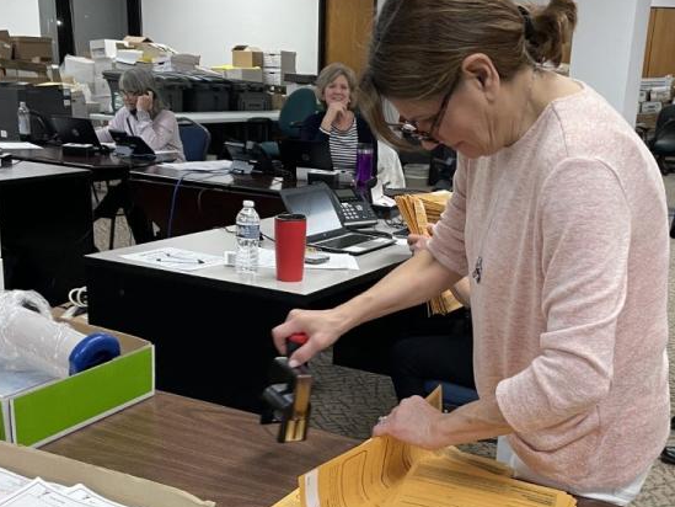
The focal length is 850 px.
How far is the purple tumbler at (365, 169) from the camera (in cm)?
380.1
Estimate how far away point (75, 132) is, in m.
5.06
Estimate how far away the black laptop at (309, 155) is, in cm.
417.2
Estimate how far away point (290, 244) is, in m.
2.48
